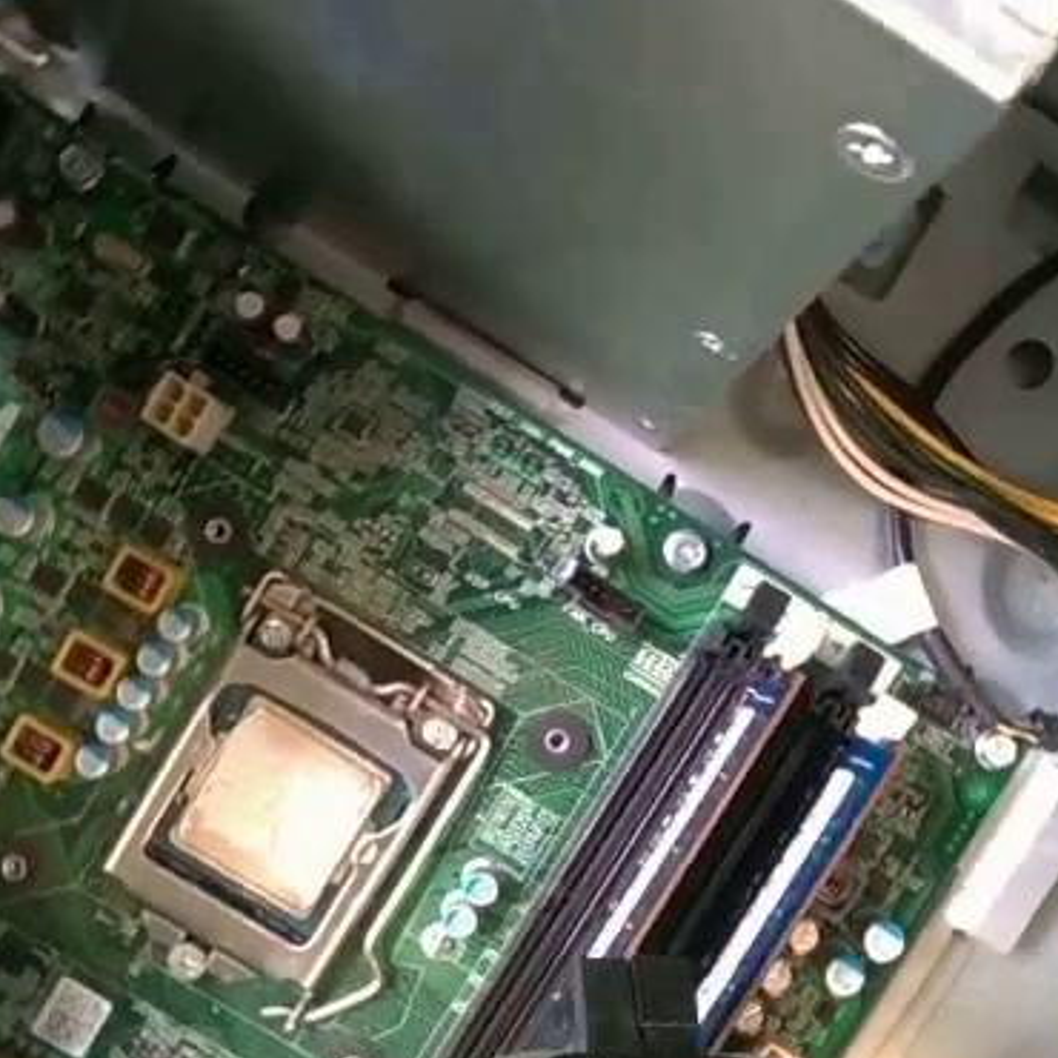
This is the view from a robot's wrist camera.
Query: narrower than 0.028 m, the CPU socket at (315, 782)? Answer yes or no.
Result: No
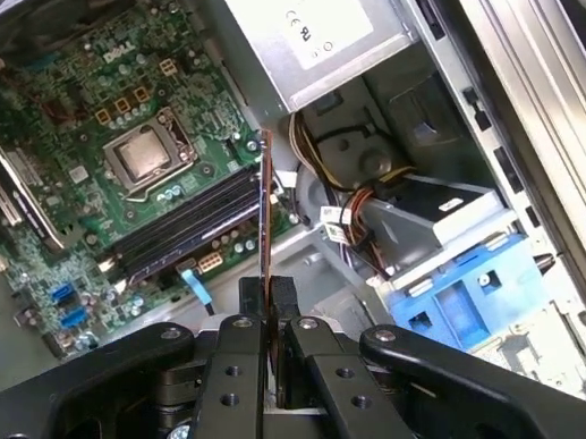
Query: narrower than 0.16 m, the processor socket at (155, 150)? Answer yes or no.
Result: Yes
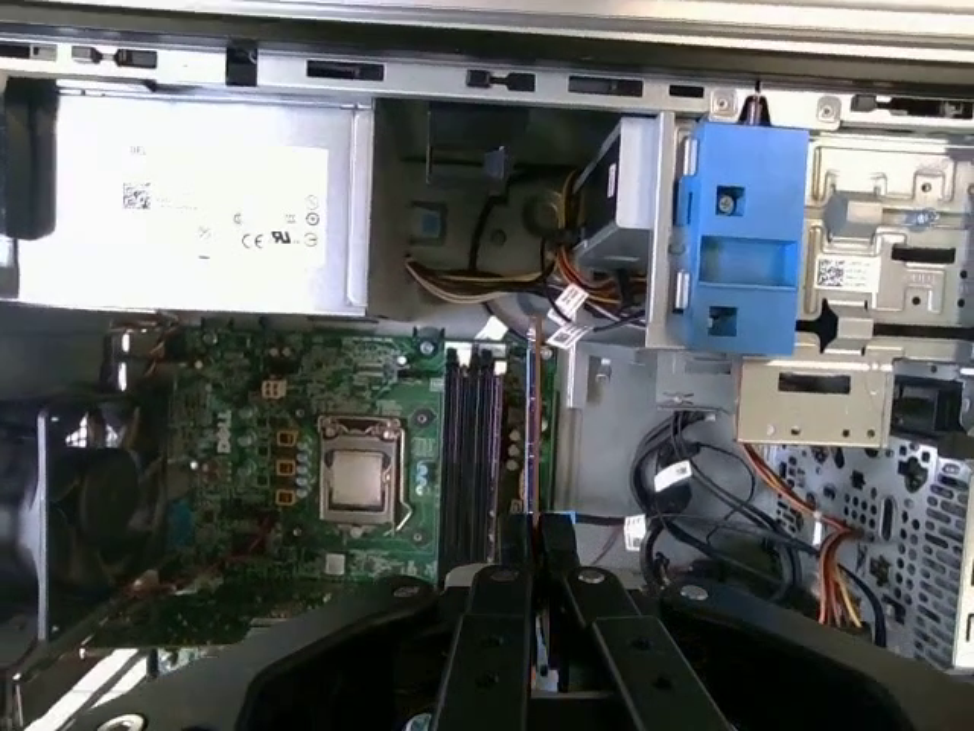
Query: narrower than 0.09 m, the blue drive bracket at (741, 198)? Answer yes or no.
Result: Yes
